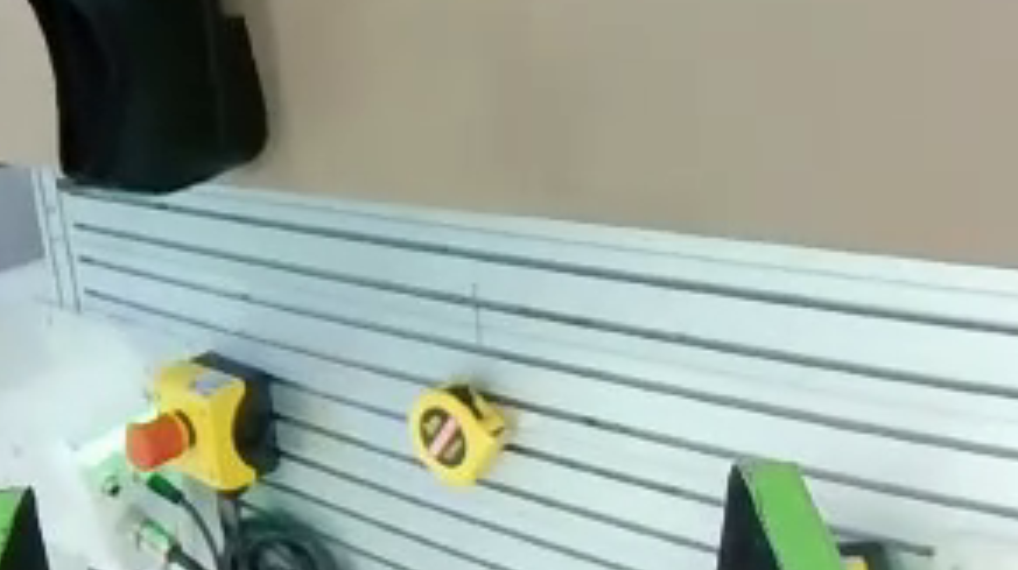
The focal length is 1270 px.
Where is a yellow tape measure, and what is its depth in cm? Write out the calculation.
Pixel: (453, 421)
Opposite edges: (420, 397), (487, 464)
Apparent size = sqrt((487 - 420)**2 + (464 - 397)**2) = 95 px
True size ~ 5.9 cm
Depth = focal length * true size / apparent size = 1270 * 5.9 / 95 = 78.9 cm
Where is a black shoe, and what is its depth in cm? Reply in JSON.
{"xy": [159, 82], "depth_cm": 57.7}
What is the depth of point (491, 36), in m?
0.51
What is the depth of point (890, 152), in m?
0.40
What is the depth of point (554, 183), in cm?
50.5
